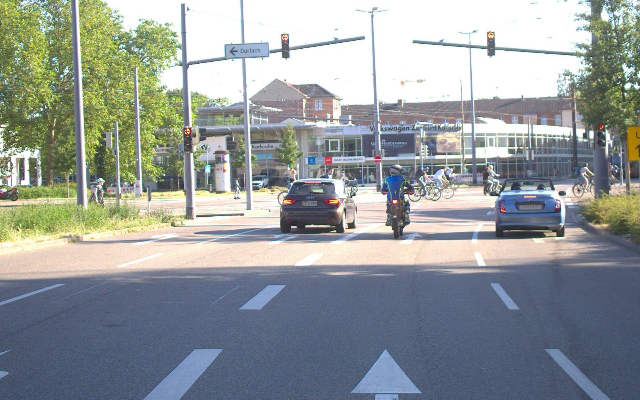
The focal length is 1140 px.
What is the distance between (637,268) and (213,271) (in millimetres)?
6767

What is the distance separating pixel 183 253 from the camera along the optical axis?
72.8ft

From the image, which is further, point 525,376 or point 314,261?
point 314,261

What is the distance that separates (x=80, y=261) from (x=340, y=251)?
5.34 metres

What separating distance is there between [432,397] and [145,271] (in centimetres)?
1089

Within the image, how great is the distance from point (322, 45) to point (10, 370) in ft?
98.8

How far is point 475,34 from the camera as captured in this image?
38.3 meters

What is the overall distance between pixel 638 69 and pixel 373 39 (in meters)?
10.9

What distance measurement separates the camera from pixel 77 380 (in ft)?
28.5

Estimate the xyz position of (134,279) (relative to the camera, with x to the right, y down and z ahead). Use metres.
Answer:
(-2.72, 1.23, 16.93)

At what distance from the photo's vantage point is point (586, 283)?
16118 millimetres

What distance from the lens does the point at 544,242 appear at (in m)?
25.0

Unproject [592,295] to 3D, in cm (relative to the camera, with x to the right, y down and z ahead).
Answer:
(350, 127, 1456)

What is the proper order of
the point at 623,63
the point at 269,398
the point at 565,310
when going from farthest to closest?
1. the point at 623,63
2. the point at 565,310
3. the point at 269,398

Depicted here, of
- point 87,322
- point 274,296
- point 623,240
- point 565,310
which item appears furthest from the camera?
point 623,240

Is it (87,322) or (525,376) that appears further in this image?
(87,322)

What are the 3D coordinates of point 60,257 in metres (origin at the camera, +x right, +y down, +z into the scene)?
(-4.81, 1.14, 21.37)

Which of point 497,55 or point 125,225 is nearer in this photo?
point 125,225

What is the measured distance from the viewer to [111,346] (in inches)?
411

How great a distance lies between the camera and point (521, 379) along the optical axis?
28.5ft

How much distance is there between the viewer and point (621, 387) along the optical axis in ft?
27.3

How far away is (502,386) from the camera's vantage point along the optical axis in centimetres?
840

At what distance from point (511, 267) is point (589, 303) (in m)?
5.08
